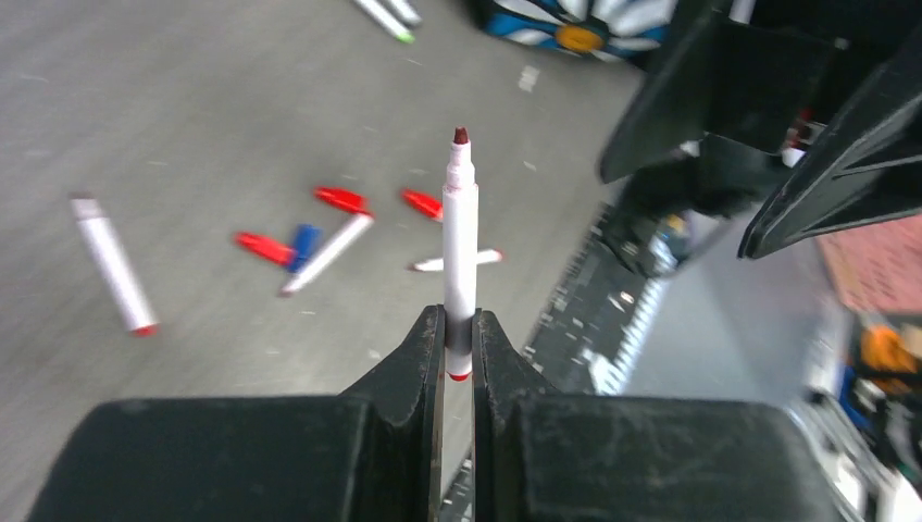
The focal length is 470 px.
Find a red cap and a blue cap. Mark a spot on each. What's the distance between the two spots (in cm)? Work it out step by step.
Red cap: pixel (258, 244), depth ≈ 29.9 cm
Blue cap: pixel (309, 234), depth ≈ 31.7 cm
Offset across the image ≈ 2.8 cm
Depth offset = 31.7 - 29.9 = 1.8 cm
Straight-line distance = sqrt(offset across the image^2 + depth offset^2) = sqrt(2.8^2 + 1.8^2) = 3.3 cm
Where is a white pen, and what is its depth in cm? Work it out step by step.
Position in the image: (100, 238)
Opposite edges: (78, 193), (148, 336)
Span in pixels = sqrt((148 - 78)^2 + (336 - 193)^2) = 159 px
True span ≈ 8.8 cm
Distance from the camera = focal length * true span / span in pixels = 470 * 8.8 / 159 = 26.0 cm
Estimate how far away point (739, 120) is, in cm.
21.4
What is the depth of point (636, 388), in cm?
50.2
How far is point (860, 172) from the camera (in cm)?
15.9
